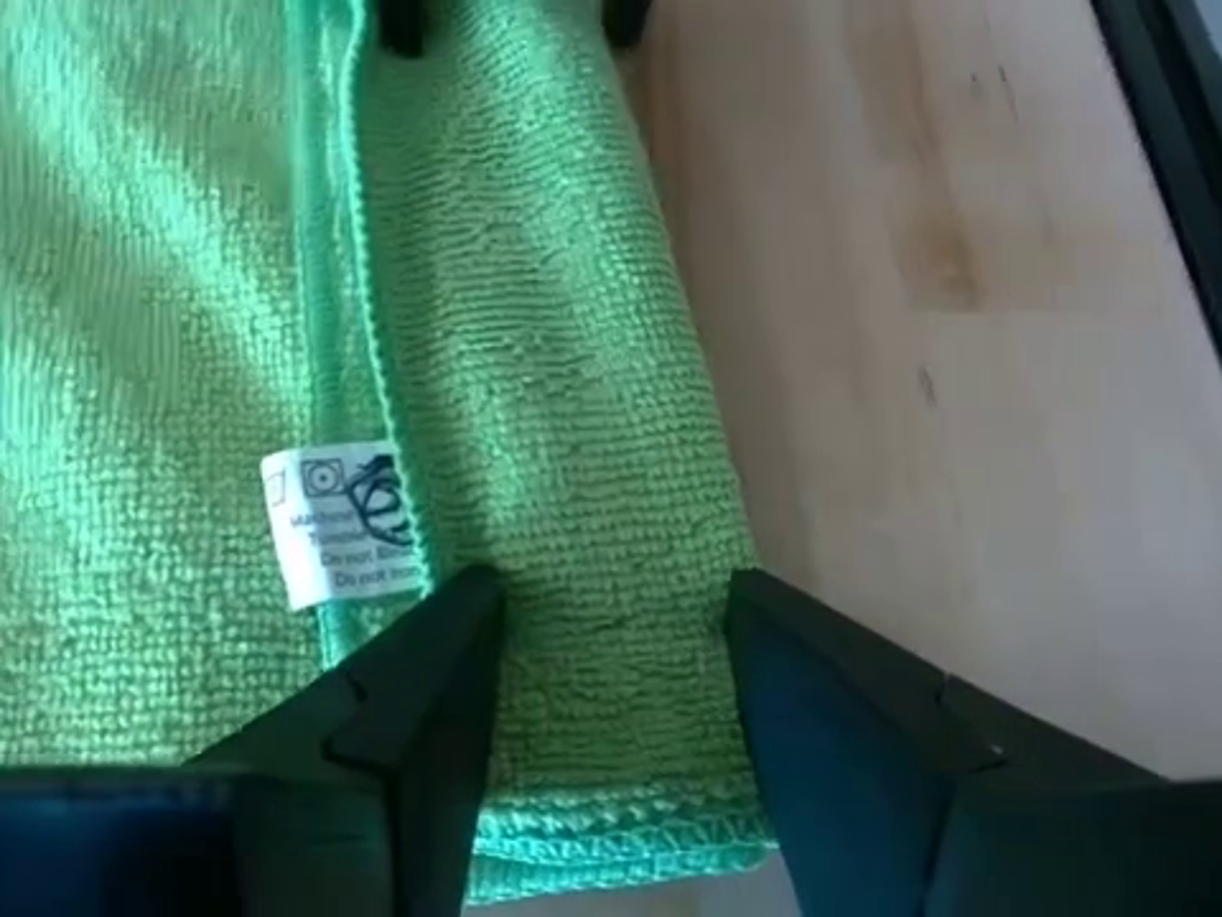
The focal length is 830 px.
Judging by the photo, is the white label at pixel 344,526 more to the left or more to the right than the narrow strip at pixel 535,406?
Left.
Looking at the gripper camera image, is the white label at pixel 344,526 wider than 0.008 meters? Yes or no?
Yes.
